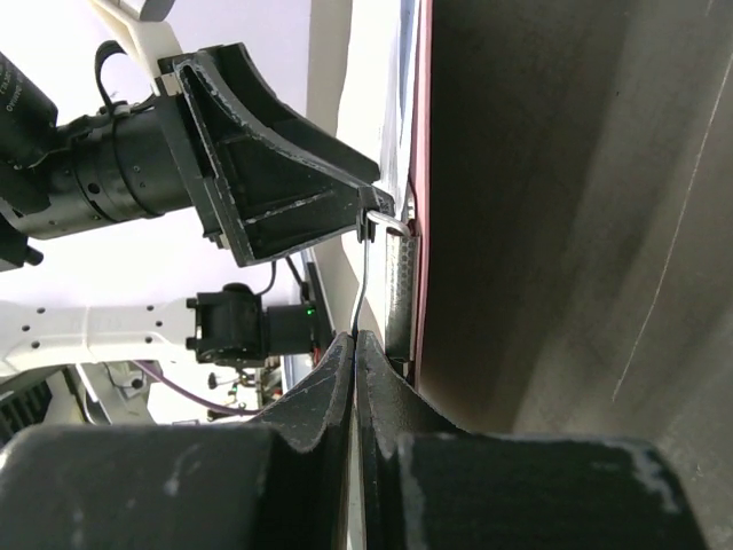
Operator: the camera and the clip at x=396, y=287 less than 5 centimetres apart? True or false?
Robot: False.
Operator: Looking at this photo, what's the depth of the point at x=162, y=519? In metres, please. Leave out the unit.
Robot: 0.030
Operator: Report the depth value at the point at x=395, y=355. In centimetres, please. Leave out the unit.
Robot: 12.7
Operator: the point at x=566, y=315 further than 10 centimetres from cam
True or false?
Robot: True.
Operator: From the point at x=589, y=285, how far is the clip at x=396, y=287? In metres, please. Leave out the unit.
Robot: 0.055
